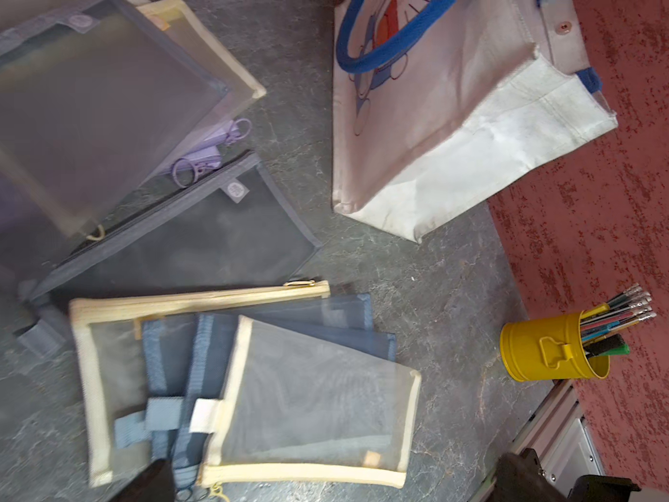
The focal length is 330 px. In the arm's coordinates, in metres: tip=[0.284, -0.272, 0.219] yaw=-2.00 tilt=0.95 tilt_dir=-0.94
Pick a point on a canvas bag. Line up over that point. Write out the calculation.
Canvas bag: at (468, 125)
Spot straight below the gripper: (196, 432)
Offset right in the image ≈ 0.160 m
Offset up in the image ≈ 0.228 m
Image right, in the arm's axes = (cos(yaw), sin(yaw)) = (cos(-2.00), sin(-2.00)) = (-0.416, -0.909)
Image up, in the arm's axes = (-sin(yaw), cos(yaw)) = (0.909, -0.416)
Move = offset right × image right + offset up × image up = 0.160 × (-0.416, -0.909) + 0.228 × (0.909, -0.416) = (0.141, -0.240) m
New position = tip + move = (0.284, -0.272) + (0.141, -0.240) = (0.425, -0.512) m
Distance to move = √(0.141² + (-0.240)²) = 0.278 m
Lined up to begin with (within 0.02 m)? 0.278 ≥ 0.02, so no
